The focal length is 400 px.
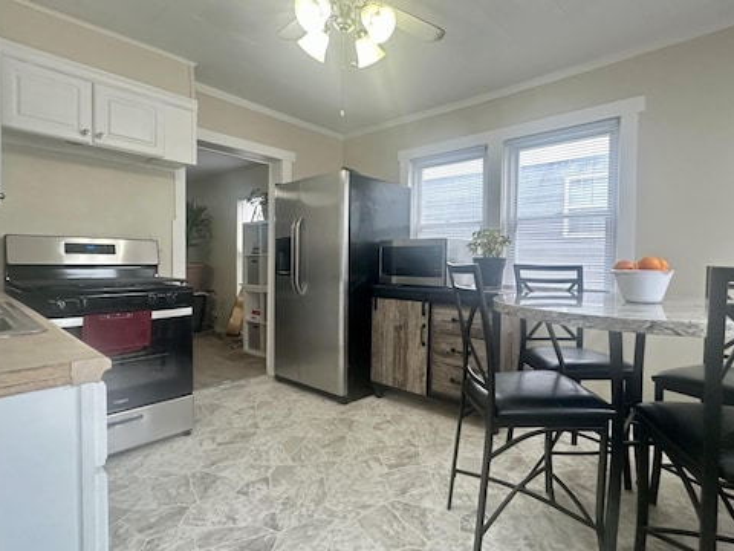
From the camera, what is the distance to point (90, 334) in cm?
216

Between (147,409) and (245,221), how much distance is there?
3.81 m

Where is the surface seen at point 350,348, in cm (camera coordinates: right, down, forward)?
(-11, 58, 323)

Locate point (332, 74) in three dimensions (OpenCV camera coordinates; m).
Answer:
(-0.25, -1.52, 3.08)

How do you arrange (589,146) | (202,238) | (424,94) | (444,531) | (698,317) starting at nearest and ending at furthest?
(698,317)
(444,531)
(589,146)
(424,94)
(202,238)

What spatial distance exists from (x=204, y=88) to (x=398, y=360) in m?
2.70

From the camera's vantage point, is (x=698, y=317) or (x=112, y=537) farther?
(x=112, y=537)

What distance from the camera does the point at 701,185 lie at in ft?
7.71

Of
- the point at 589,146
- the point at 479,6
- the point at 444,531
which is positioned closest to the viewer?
the point at 444,531

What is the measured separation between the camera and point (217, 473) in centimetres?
216

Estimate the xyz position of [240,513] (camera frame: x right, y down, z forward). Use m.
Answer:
(-0.54, 1.04, 1.82)

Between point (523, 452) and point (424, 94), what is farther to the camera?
point (424, 94)

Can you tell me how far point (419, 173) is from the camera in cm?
391

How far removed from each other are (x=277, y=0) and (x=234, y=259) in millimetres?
4183

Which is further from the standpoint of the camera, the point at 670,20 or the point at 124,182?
the point at 124,182

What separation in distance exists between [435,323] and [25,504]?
96.3 inches

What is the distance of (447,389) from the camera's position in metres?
2.85

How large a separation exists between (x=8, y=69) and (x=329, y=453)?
264cm

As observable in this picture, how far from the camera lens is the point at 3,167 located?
8.07ft

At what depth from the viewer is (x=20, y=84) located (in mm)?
2269

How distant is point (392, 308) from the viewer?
3.19m

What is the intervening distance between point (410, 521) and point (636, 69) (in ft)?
10.0

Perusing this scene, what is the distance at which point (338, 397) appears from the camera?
3.21 meters
